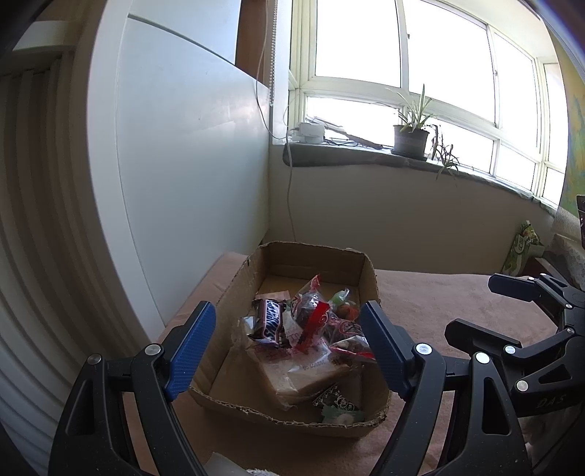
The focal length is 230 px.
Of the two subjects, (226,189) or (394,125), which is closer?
(226,189)

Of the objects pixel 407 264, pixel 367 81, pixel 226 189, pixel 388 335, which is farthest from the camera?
pixel 367 81

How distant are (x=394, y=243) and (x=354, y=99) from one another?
39.67 inches

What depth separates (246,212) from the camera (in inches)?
23.05

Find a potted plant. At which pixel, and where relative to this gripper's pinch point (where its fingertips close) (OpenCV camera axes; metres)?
[411, 137], offset (0.439, -0.407, 0.514)

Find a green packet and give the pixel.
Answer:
(523, 249)

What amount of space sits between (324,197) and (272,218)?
0.665ft

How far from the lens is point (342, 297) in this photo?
0.901 ft

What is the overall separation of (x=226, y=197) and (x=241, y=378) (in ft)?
1.15

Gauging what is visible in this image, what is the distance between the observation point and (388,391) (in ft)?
0.44

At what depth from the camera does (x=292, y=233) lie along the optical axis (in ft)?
2.73

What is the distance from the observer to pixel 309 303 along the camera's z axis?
200 millimetres

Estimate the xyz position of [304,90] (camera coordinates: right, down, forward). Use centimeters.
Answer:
(11.0, -98.0, 121.0)

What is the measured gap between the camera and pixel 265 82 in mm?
593

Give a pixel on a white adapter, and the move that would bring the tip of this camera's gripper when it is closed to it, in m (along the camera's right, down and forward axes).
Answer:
[309,133], offset (0.078, -0.427, 0.602)

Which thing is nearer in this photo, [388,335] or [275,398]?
[388,335]

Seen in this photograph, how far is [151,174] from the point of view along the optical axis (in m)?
0.22

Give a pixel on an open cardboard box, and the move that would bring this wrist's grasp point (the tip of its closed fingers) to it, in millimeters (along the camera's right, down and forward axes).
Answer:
(369,278), offset (112, 13, 159)

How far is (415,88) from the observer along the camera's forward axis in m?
1.09

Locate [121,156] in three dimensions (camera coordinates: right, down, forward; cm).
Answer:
(-16.2, -8.5, 16.3)

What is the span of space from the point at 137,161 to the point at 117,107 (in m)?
0.07

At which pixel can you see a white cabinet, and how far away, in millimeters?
[183, 165], 278 millimeters

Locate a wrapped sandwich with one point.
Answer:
[311,374]
